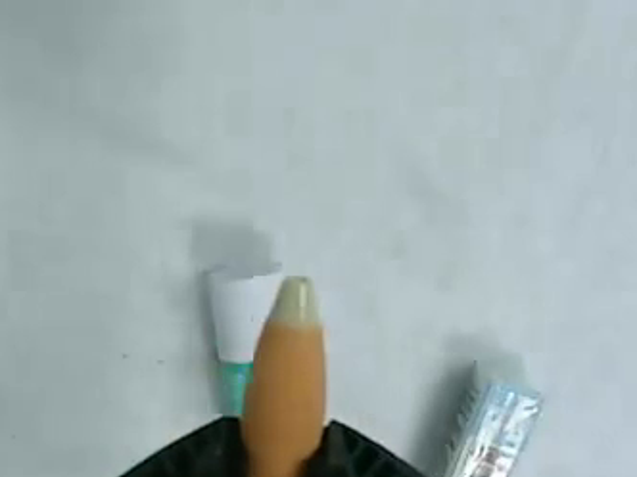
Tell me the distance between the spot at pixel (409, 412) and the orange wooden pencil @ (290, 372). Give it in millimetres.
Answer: 110mm
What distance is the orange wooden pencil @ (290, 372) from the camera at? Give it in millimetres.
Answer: 130mm
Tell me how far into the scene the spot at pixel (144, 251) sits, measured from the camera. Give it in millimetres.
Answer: 220mm
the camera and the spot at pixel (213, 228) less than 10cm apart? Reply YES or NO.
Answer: NO
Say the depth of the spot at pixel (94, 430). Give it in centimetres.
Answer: 22.6cm
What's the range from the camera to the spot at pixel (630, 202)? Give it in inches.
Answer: 9.0in
